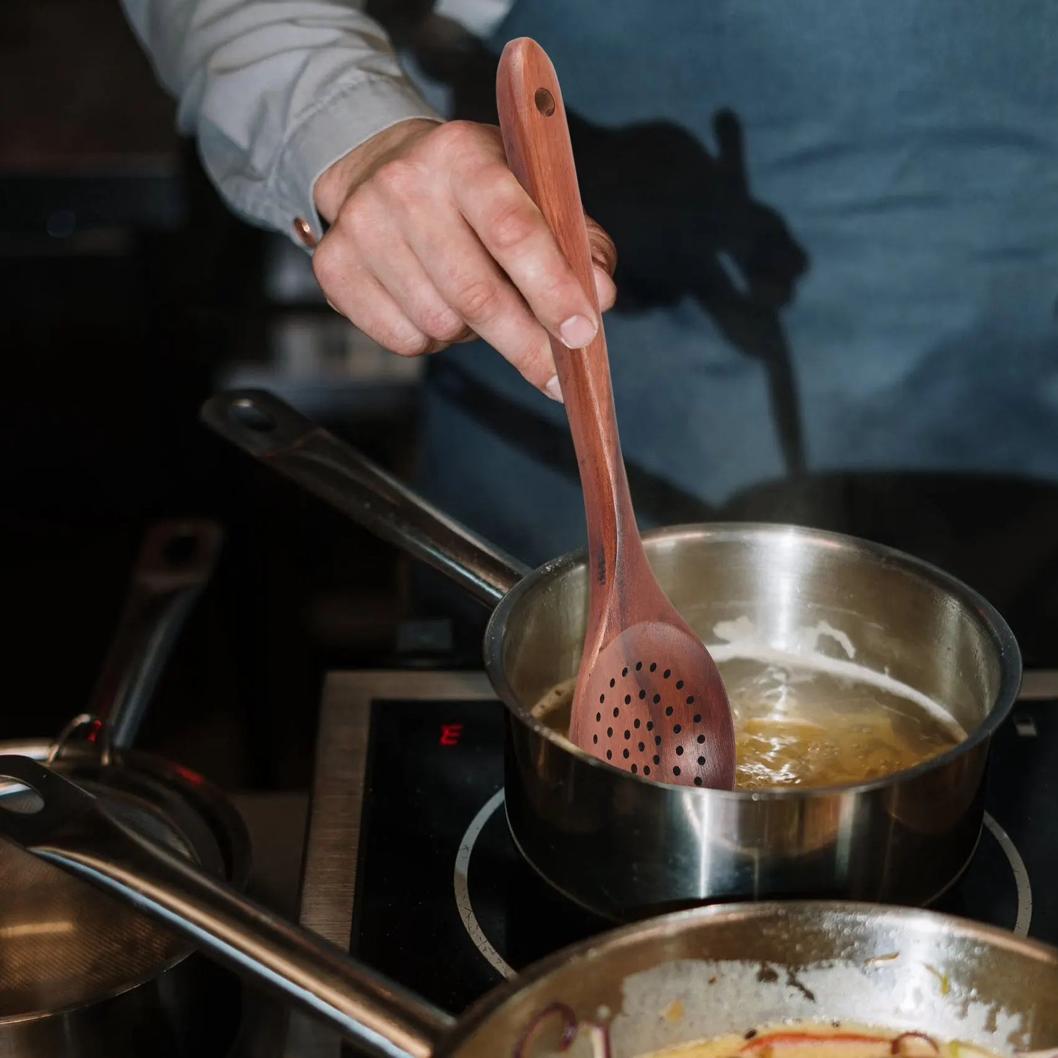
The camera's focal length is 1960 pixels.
### How long is the wooden slotted spoon located at [628, 608], as best you can tell? Reply in plain English.
It's 11.1 in long.

### What is the longest dimension of the spoon handle located at [568, 228]? Reply in plain English.
Roughly 8.0 in at its longest.

### Tell me the distance from the viewpoint to the shirt cuff located at [335, 143]. Reply in plain English.
That's 34.2 in.

